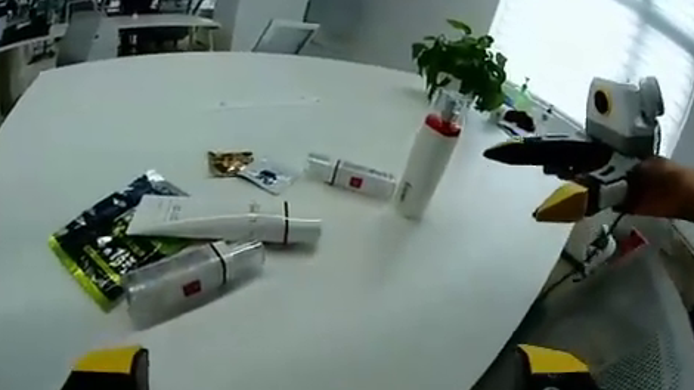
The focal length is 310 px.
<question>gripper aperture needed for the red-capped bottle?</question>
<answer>4.5 cm.</answer>
